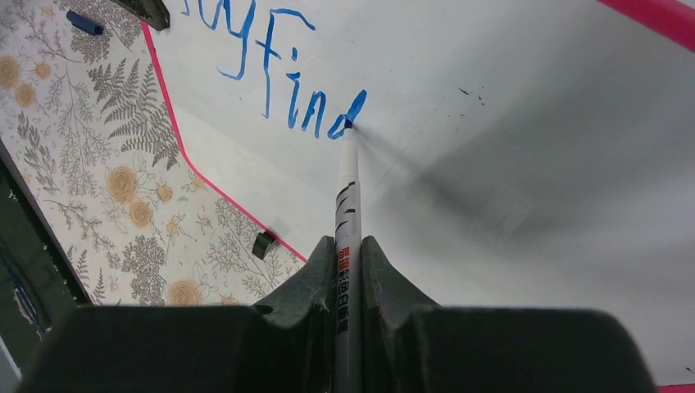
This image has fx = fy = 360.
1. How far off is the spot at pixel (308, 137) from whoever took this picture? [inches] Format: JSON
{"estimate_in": 8.2}
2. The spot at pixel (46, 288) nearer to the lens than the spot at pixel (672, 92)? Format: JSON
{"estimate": false}
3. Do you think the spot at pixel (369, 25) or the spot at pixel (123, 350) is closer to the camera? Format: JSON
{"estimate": "spot at pixel (123, 350)"}
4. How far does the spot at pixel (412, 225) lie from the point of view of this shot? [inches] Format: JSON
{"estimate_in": 7.8}
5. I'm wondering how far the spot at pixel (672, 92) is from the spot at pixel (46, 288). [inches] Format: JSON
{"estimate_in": 22.5}
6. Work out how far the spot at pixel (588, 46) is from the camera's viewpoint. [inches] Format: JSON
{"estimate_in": 3.9}
